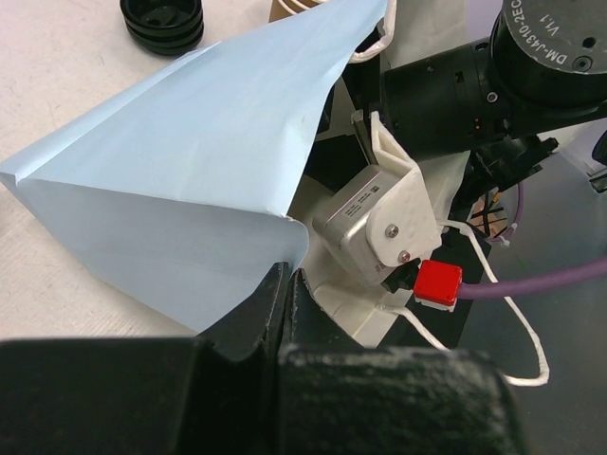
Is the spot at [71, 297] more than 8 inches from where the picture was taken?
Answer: Yes
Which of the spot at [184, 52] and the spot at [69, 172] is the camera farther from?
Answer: The spot at [184, 52]
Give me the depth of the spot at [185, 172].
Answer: 6.3 inches
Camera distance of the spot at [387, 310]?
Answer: 8.4 inches
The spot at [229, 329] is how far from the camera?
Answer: 3.3 inches
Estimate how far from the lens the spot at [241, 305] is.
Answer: 3.9 inches
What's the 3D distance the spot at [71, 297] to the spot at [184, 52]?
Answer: 12.0 inches
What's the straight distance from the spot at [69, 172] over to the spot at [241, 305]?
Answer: 6.9 inches
